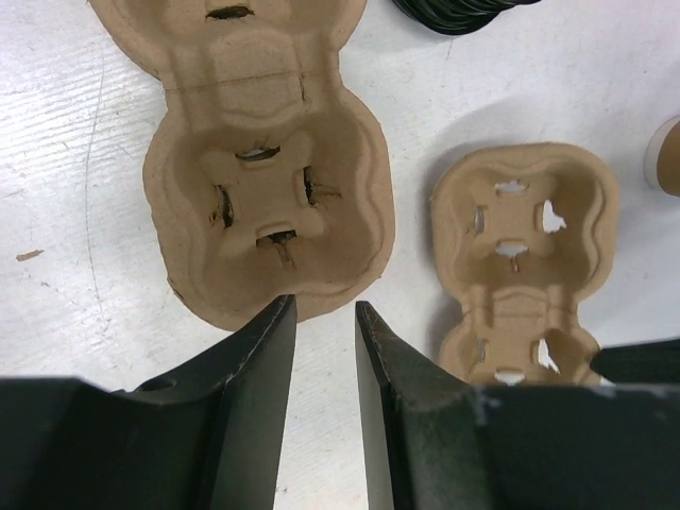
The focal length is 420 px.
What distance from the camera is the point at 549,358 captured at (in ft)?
1.04

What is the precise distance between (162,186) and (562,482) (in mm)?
161

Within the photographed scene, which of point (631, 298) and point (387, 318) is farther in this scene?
point (631, 298)

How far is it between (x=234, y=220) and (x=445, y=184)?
0.13 metres

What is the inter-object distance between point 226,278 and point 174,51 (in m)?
0.10

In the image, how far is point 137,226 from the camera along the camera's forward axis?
0.739 ft

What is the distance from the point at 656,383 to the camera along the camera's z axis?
244mm

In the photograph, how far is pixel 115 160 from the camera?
212 mm

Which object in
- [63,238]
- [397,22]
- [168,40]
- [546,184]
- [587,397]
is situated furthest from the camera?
[546,184]

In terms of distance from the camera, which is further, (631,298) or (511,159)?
(631,298)

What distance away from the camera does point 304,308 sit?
20.1 cm

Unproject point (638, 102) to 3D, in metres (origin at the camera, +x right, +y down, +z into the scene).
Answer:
(0.237, -0.124, 0.327)

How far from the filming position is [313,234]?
22.9 cm

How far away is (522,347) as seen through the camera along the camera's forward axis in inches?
11.38

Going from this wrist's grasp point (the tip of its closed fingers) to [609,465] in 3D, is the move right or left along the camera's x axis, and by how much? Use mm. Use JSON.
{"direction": "right", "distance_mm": 25}

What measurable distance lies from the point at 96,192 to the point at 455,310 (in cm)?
25.2

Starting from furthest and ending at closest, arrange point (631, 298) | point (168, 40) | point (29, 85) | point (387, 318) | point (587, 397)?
point (631, 298) > point (387, 318) > point (29, 85) > point (168, 40) > point (587, 397)

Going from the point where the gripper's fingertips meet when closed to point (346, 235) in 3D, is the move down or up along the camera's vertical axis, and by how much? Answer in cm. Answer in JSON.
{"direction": "up", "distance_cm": 3.0}

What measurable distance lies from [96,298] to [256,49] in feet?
0.53

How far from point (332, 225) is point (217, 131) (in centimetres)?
7.8

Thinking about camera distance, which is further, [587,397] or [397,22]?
[397,22]

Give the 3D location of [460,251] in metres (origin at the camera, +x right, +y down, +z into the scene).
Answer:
(0.081, -0.006, 0.277)

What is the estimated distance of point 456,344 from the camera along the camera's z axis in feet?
0.95

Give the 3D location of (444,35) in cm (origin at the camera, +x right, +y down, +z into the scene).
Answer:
(6.6, -13.8, 25.5)

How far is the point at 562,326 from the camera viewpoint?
0.27m

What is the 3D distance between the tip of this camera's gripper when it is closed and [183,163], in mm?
84

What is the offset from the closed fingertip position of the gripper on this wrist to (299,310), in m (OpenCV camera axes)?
(-0.014, 0.007, 0.051)
